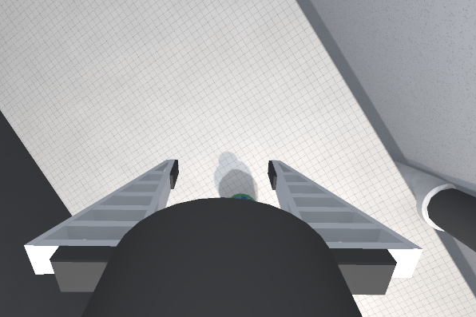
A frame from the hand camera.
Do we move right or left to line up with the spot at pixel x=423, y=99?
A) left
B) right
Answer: B) right
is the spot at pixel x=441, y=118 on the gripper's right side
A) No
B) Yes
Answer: B) Yes
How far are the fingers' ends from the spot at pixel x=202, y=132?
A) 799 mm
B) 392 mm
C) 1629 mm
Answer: B) 392 mm
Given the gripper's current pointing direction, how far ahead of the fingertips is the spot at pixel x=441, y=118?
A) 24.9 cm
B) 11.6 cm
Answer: A) 24.9 cm
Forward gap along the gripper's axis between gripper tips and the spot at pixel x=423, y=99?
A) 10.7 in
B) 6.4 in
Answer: A) 10.7 in
